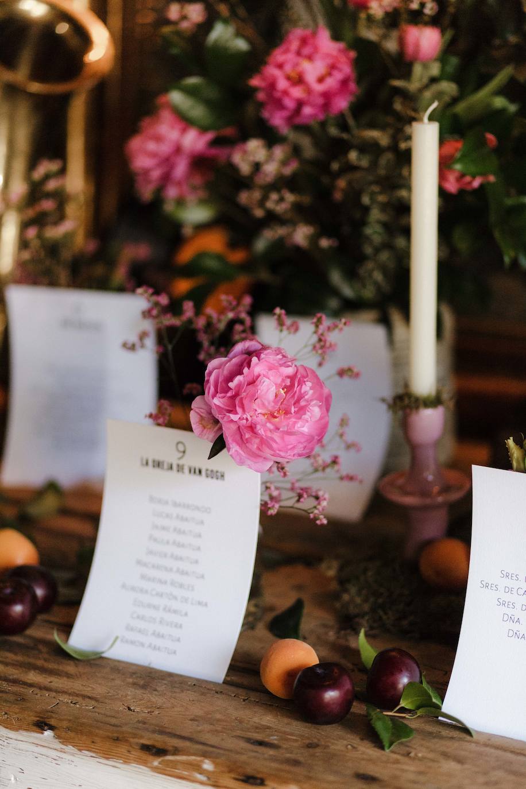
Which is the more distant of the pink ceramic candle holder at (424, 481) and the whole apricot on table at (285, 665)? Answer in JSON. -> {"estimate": "pink ceramic candle holder"}
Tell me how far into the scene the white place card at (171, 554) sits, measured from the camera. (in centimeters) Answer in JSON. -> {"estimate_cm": 84.9}
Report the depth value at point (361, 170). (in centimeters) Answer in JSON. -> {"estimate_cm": 105.8}
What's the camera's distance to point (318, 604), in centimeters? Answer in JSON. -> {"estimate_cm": 94.2}
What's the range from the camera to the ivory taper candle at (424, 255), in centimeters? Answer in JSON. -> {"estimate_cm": 88.0}
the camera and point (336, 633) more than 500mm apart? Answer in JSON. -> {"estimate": true}
